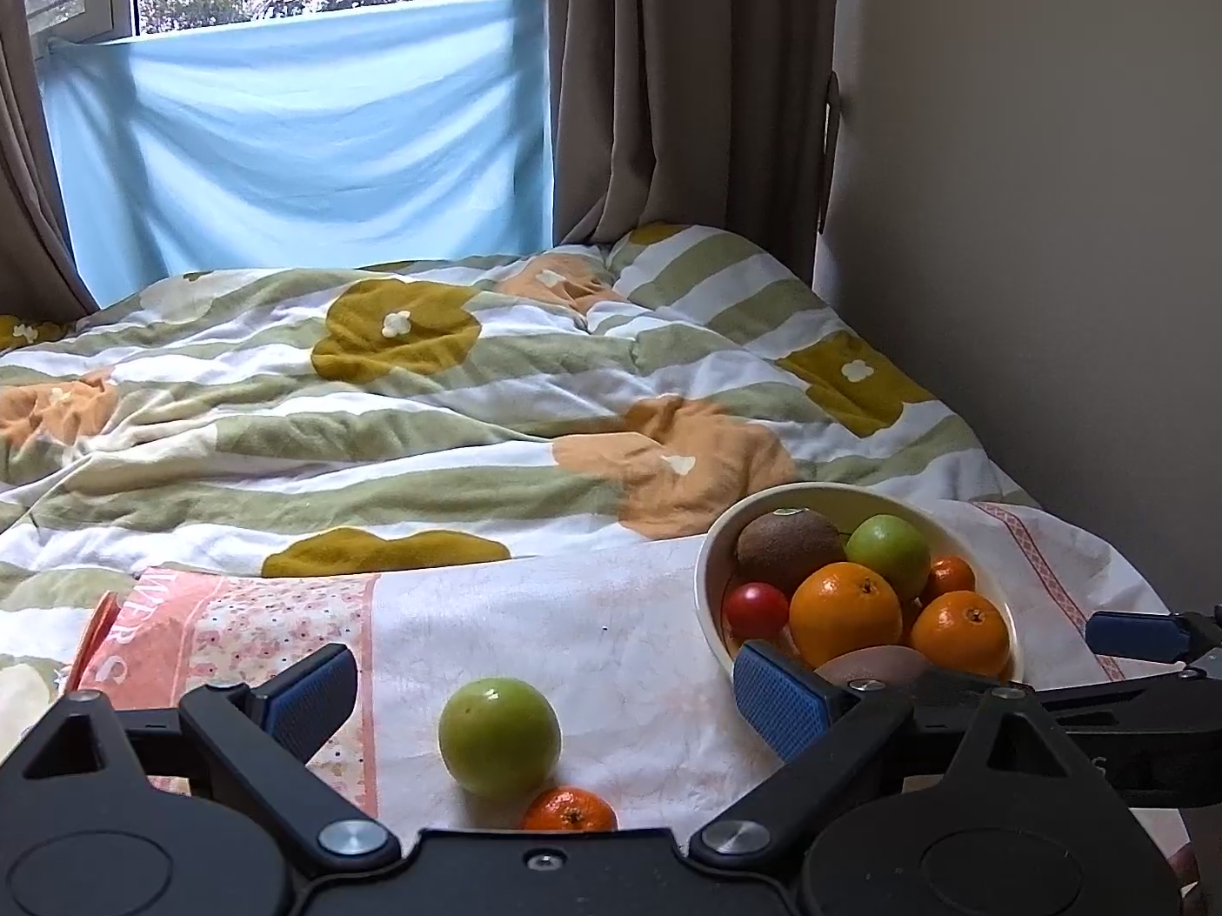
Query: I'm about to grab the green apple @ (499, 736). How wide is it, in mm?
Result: I'd put it at 52 mm.
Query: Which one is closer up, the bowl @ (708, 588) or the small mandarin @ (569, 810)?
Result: The closer one is the small mandarin.
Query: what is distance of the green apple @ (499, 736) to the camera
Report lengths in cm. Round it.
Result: About 25 cm.
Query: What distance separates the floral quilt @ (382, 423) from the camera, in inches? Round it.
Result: 31 in, roughly.
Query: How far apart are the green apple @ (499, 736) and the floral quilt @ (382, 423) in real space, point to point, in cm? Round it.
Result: 60 cm
